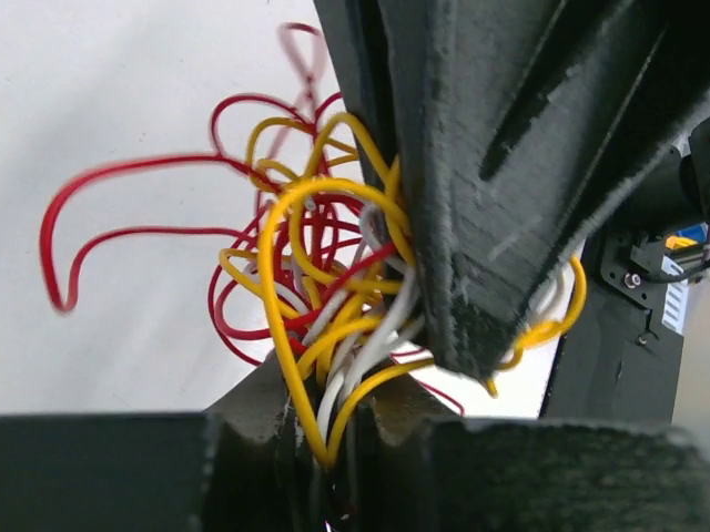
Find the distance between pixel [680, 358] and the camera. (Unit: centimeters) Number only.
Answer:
45.2
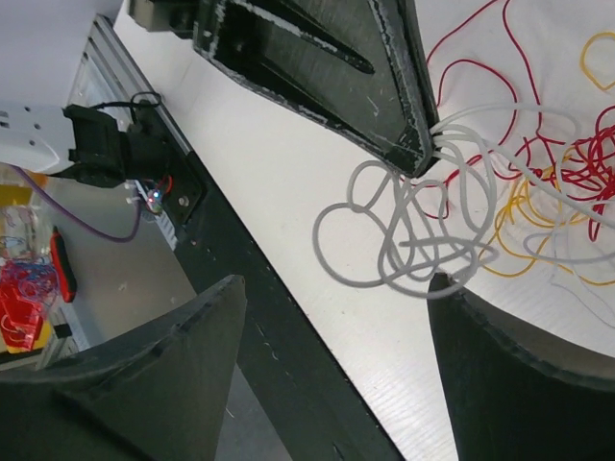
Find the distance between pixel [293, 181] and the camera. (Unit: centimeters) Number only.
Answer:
45.0
